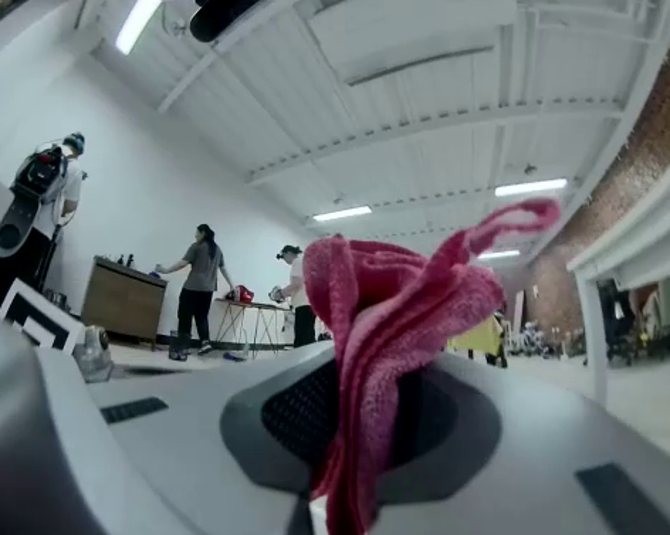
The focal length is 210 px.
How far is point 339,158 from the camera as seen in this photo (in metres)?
2.935

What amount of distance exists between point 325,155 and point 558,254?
5.141 m

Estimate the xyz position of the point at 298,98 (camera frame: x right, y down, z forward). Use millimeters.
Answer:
(-480, -1942, 2044)

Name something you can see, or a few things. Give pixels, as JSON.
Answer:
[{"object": "cloth", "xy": [385, 312]}]

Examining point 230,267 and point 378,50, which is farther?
point 230,267

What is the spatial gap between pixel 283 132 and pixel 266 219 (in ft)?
5.737

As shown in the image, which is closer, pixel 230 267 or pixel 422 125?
pixel 422 125

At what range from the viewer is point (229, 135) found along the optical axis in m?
2.664

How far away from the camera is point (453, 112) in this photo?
1880 mm

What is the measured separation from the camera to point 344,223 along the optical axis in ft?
16.359

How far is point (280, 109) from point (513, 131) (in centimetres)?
303.3

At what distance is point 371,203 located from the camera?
159.38 inches

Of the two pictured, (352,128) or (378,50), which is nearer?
(378,50)

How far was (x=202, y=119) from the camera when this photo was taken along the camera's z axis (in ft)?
7.815

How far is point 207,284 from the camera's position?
2.461 meters

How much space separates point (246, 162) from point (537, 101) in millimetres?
4266

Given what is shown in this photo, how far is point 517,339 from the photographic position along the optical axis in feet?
11.358

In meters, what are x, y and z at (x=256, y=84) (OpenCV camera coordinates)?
(-0.972, -2.030, 1.875)
